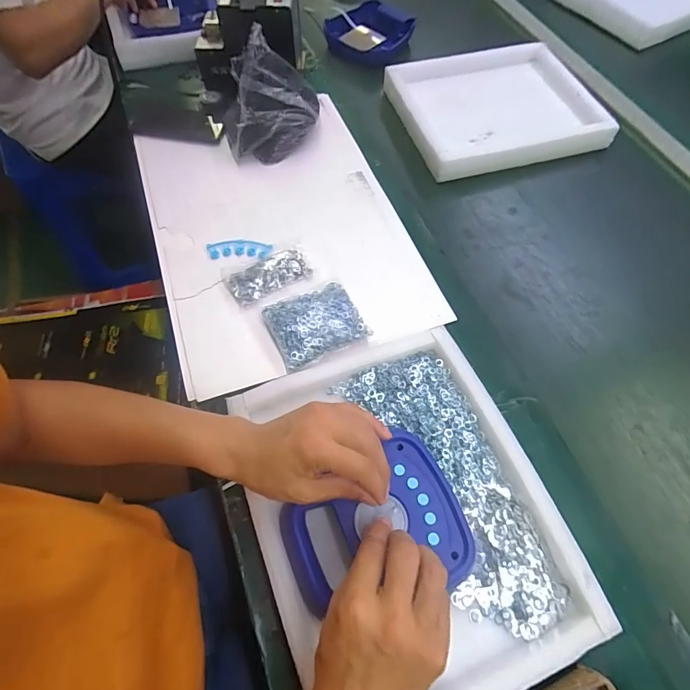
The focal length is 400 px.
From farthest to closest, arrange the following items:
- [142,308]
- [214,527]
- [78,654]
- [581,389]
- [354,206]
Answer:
[142,308], [354,206], [214,527], [581,389], [78,654]

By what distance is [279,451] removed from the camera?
35.5 cm

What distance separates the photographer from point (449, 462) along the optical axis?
456 mm

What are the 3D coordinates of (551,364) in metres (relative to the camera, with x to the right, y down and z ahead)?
(0.279, 0.026, 0.546)

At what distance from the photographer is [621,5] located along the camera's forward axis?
864mm

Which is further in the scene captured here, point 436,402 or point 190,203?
point 190,203

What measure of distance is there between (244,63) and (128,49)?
0.309 meters

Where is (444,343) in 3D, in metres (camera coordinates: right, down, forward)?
(0.127, -0.001, 0.517)

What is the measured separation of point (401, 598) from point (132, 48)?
1047 mm

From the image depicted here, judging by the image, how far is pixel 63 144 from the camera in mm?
888

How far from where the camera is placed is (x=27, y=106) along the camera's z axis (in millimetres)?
807

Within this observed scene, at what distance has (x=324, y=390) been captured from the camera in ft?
1.636

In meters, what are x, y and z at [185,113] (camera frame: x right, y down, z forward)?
(-0.314, -0.456, 0.795)

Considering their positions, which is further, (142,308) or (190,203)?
(142,308)

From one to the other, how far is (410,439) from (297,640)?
213mm

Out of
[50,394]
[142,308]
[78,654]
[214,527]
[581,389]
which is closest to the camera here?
[78,654]

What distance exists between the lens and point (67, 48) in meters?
0.719

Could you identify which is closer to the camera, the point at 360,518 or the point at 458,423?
the point at 360,518

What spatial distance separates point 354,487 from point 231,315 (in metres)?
0.317

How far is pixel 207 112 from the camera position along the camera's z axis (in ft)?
2.615

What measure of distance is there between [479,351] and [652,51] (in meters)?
0.915

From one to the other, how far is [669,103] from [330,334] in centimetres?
98.9

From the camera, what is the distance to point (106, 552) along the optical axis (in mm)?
371
